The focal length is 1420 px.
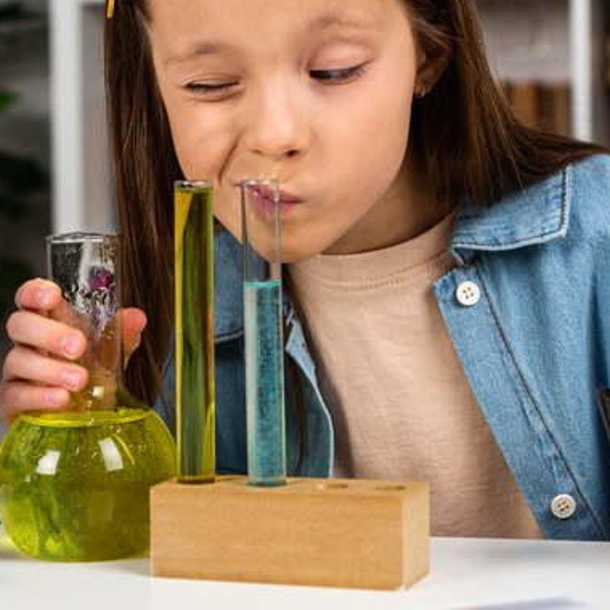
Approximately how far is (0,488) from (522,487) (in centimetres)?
44

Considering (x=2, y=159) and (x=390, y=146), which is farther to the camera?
(x=2, y=159)

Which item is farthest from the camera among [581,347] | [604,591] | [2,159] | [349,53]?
[2,159]

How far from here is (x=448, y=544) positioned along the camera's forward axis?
81cm

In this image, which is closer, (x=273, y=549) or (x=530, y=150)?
(x=273, y=549)

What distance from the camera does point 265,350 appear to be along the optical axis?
2.47 ft

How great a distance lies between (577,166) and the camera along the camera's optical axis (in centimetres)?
113

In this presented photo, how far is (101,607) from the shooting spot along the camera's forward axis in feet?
2.21

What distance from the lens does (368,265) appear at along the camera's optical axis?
1.19m

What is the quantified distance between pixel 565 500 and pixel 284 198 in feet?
1.04

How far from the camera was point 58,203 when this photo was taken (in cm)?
228

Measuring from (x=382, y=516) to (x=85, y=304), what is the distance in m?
0.22

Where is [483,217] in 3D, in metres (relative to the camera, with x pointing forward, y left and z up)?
(1.11, -0.14, 0.07)

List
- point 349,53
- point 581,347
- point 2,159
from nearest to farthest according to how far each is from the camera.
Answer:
point 349,53, point 581,347, point 2,159

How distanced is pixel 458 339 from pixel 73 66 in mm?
1336

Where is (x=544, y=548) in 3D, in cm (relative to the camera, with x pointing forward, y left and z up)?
(79, -13, -13)

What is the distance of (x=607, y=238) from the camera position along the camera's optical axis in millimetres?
1099

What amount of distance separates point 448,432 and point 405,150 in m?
0.24

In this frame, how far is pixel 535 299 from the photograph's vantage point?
1.11 meters

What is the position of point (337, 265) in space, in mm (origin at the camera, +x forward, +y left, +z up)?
(1209, -28, 33)

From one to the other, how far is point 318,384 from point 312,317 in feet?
0.22

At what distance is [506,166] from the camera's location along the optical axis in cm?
112

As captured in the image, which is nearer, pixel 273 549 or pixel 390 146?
pixel 273 549
